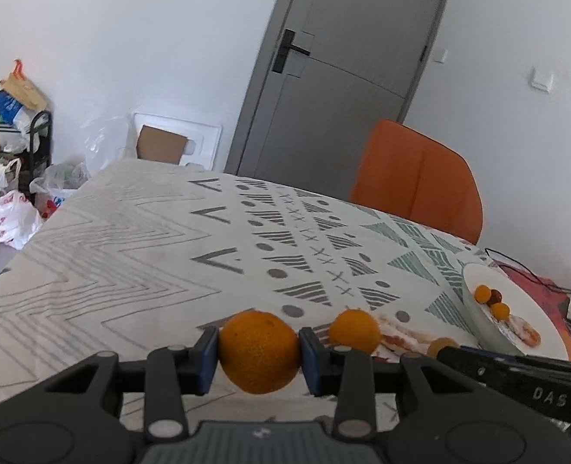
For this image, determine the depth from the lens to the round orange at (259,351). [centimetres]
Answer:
Around 12.2 cm
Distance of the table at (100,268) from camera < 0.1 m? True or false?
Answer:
False
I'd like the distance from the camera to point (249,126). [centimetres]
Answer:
Around 156.9 cm
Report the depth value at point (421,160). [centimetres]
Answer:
Around 83.2 cm
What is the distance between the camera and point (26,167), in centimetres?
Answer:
Around 117.8 cm
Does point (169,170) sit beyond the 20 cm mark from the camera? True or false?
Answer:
True
